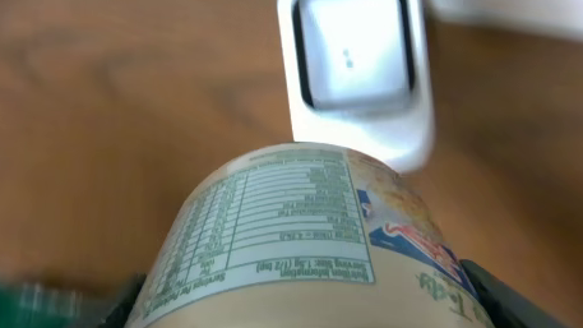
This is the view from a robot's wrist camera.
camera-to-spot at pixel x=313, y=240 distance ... 7 centimeters.
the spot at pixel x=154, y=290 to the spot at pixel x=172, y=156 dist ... 27 centimeters.
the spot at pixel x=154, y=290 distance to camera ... 8 centimeters.
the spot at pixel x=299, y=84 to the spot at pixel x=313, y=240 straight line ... 20 centimeters.
